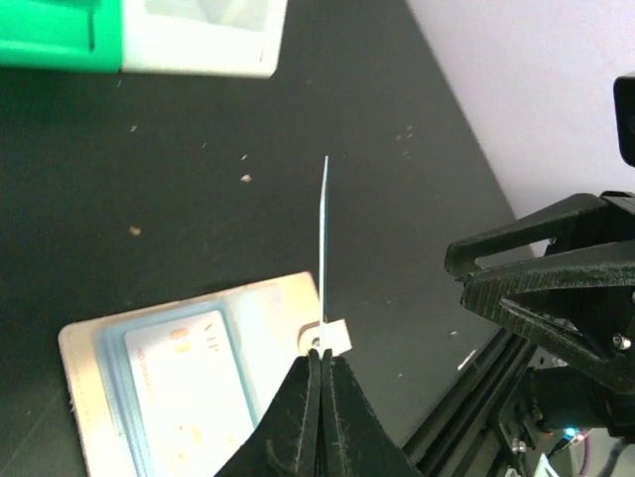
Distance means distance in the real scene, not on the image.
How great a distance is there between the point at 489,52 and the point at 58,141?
2.271 feet

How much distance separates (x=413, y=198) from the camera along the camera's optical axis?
0.432 meters

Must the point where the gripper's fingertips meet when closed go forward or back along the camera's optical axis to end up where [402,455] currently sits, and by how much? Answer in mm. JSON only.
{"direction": "back", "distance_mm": 42}

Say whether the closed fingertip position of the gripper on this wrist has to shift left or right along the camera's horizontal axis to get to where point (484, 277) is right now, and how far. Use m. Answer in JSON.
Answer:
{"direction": "right", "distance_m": 0.069}

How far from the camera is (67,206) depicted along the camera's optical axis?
197mm

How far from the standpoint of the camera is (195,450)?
0.606 feet

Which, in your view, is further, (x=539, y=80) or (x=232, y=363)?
(x=539, y=80)

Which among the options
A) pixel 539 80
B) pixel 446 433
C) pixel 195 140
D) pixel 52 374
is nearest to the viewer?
pixel 52 374

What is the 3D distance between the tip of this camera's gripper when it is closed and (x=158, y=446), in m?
0.123

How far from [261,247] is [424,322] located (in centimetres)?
18.1

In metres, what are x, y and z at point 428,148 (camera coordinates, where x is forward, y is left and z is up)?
(0.505, -0.142, 0.121)

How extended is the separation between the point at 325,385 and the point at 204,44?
0.794ft

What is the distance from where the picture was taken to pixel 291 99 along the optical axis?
1.149ft

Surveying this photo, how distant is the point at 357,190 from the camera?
367mm

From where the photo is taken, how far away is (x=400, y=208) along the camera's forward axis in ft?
1.337

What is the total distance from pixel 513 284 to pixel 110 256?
194 mm

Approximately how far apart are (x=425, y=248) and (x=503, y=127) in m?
0.399

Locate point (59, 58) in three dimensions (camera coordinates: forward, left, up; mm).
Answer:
(190, 129, 91)

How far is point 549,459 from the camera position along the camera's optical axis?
1.360 ft

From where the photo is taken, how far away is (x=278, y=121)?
32.8 cm

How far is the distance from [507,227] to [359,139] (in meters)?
0.237

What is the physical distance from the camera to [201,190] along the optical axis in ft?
0.833

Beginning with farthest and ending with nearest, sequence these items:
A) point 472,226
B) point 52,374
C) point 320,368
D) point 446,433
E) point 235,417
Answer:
1. point 472,226
2. point 446,433
3. point 235,417
4. point 52,374
5. point 320,368

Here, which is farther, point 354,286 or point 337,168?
point 337,168

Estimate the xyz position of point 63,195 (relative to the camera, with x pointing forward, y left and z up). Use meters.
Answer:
(0.197, 0.131, 0.024)

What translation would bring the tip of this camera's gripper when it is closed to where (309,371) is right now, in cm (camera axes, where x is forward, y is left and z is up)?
(-1.3, 0.3, 0.6)
